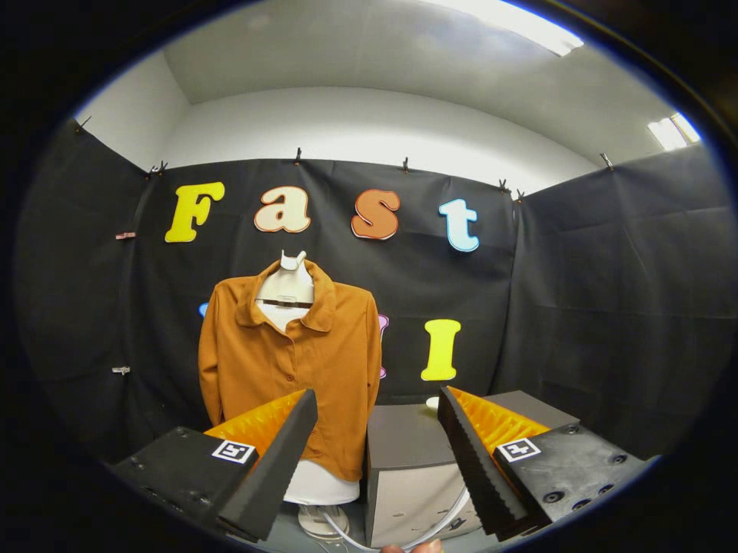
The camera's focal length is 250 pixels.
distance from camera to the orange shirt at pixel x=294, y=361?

Roughly 0.51 meters.

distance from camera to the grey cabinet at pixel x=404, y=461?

Roughly 0.35 meters.

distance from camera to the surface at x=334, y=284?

Roughly 0.58 meters.

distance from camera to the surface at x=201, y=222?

Roughly 0.90 meters.

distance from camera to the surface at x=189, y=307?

Roughly 0.83 meters.

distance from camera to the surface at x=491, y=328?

Roughly 1.04 meters.

